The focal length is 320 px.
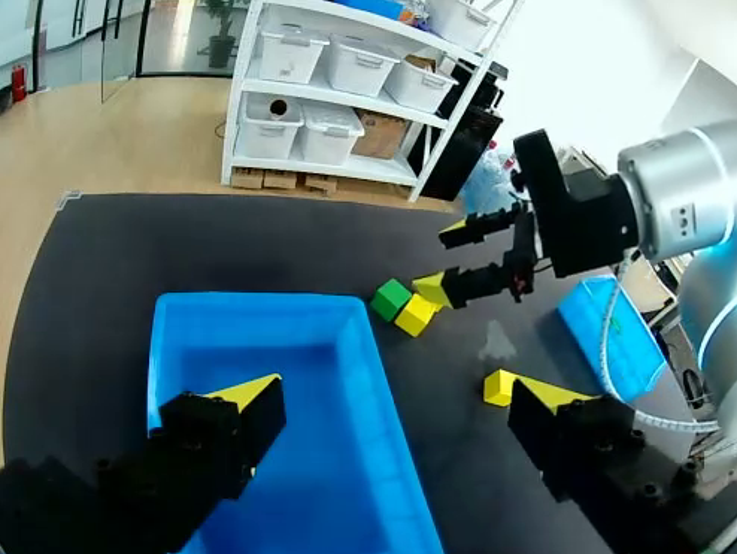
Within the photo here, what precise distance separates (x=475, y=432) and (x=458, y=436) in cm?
2.2

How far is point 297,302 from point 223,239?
0.165 metres

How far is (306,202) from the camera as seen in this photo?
1.419 ft

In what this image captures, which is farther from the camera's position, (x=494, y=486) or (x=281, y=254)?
(x=281, y=254)

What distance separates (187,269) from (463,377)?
0.327 meters

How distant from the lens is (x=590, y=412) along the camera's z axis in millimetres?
62

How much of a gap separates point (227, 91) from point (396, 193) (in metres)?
1.708

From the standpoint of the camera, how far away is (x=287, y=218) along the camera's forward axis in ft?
1.311

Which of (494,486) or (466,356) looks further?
(466,356)

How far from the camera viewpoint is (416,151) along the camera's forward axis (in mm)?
1815

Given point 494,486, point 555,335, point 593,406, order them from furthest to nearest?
point 555,335, point 494,486, point 593,406

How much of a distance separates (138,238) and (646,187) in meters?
0.485

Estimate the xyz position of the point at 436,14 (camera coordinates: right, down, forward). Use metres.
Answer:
(0.291, -1.251, 1.082)

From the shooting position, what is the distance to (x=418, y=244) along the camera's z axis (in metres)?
0.457

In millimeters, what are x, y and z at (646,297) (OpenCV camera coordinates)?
(1693, 150, 1363)

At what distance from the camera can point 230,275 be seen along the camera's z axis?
316 mm

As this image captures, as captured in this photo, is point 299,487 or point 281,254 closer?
point 299,487

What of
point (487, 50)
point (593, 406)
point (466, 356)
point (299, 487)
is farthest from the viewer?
point (487, 50)

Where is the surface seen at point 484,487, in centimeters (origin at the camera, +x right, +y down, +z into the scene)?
(11.0, 21.4, 24.9)

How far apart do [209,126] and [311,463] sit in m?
2.134

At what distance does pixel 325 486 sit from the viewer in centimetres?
21.6

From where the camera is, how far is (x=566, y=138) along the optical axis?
92.05 inches

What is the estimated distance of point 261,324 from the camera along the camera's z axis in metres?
0.250
